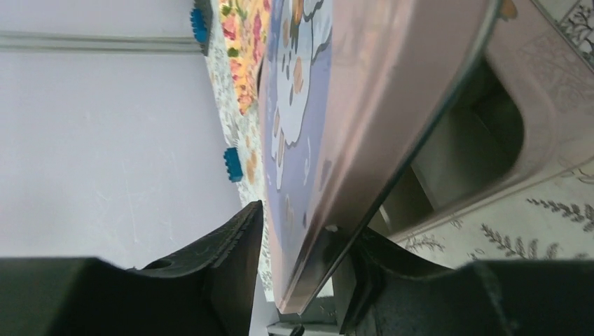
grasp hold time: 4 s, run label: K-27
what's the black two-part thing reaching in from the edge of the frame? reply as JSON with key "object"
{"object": "gripper"}

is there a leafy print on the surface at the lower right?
yes, dark leafy sprigs

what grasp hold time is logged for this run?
The grasp hold time is 4 s.

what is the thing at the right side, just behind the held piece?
an open, empty-looking container

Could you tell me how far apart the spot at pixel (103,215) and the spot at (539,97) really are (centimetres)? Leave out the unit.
67.7

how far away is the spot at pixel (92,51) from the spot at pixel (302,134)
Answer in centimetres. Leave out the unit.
83.8

